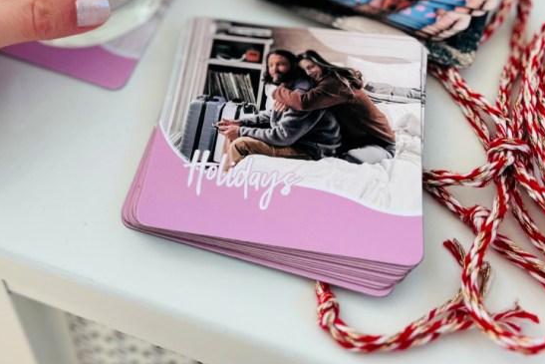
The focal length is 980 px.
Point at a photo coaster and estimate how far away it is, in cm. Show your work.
Location: (292, 153)
Edges: (154, 129), (420, 174)
Size in the image = sqrt((420 - 154)^2 + (174 - 129)^2) = 270 px
Physical size: about 8.6 cm
Distance = focal length * physical size / size in the image = 980 * 8.6 / 270 = 31.2 cm
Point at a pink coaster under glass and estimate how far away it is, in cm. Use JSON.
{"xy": [122, 48], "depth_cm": 35.5}
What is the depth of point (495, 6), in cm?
35.2
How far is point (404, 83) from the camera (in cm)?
32.8
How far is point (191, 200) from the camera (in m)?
0.304
